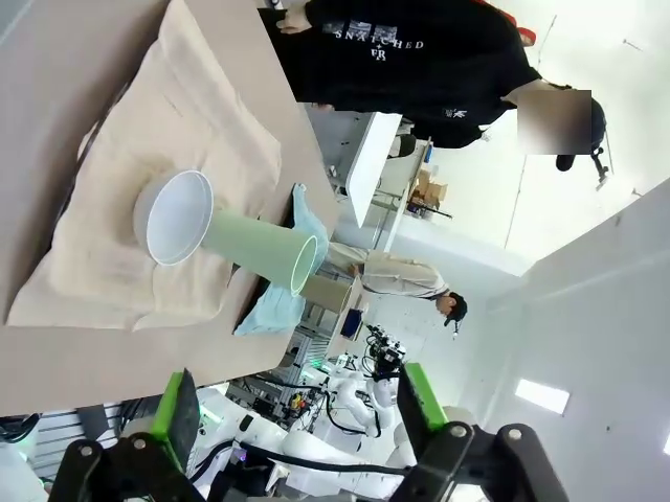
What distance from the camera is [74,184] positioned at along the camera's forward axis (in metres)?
0.289

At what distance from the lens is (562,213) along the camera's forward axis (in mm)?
4038

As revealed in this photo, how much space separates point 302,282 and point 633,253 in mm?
2278

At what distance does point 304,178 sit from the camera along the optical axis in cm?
90.8

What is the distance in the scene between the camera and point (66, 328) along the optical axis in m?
0.355

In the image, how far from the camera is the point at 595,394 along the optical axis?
1783mm

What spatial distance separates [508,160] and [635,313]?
3137mm

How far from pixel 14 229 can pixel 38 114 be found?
0.104 metres

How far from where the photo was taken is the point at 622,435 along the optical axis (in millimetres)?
1353

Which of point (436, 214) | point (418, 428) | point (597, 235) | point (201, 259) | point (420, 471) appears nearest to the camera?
point (420, 471)

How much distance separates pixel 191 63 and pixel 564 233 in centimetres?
479.3

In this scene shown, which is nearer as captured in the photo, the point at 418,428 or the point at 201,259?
the point at 418,428

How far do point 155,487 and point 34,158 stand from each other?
317mm

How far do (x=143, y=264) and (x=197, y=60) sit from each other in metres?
0.258

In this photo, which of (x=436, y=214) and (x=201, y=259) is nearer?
(x=201, y=259)

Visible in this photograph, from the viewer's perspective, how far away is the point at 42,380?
327mm

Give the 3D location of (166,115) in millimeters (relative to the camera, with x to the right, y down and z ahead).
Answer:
(-186, -167, 395)

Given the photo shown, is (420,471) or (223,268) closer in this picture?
(420,471)

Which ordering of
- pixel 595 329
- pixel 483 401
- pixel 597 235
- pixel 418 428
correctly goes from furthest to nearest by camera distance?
pixel 483 401 → pixel 597 235 → pixel 595 329 → pixel 418 428

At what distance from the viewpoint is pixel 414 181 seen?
3.920 m

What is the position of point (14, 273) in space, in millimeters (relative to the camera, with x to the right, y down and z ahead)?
(-291, 14, 269)

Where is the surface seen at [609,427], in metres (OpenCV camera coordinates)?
(1.526, 0.910, 1.498)

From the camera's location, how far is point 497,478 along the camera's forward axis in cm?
9.1
